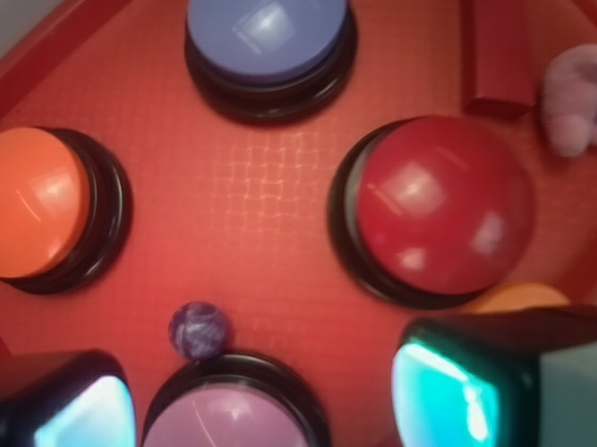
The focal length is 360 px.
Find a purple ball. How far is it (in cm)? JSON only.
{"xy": [197, 329], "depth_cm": 14.5}
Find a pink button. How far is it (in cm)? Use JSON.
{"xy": [229, 446], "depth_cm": 13.2}
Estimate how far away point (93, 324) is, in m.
0.175
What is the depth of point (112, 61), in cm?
18.9
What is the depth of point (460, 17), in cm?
17.0
